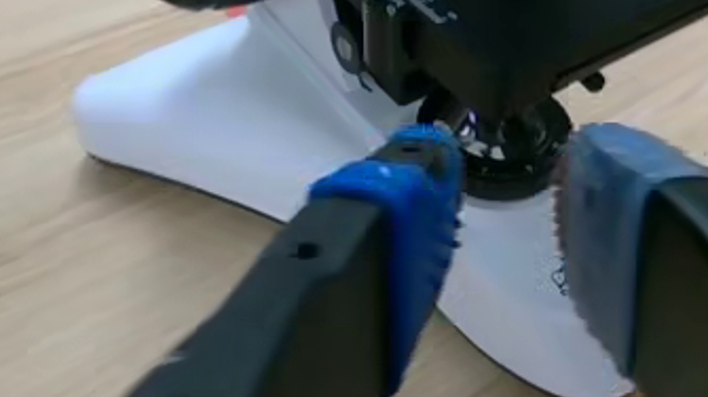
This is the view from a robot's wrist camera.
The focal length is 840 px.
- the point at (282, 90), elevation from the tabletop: 6.3 cm
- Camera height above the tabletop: 31.7 cm
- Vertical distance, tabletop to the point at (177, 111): 5.1 cm
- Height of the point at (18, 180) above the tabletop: 0.0 cm
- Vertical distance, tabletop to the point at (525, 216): 6.8 cm
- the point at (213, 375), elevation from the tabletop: 24.2 cm
